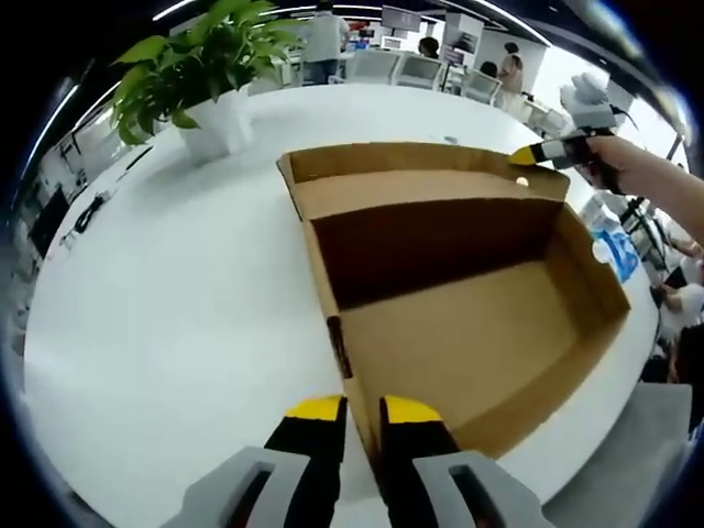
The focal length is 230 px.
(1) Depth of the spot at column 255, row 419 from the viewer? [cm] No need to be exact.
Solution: 15 centimeters
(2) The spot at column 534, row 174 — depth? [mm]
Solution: 229 millimeters
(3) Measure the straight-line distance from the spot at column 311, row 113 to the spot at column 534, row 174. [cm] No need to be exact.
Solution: 49 centimeters
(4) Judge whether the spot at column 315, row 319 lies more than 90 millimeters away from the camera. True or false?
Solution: true
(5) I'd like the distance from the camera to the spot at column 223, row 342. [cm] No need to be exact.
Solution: 18 centimeters
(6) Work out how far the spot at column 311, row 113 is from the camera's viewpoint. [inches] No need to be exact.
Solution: 17 inches
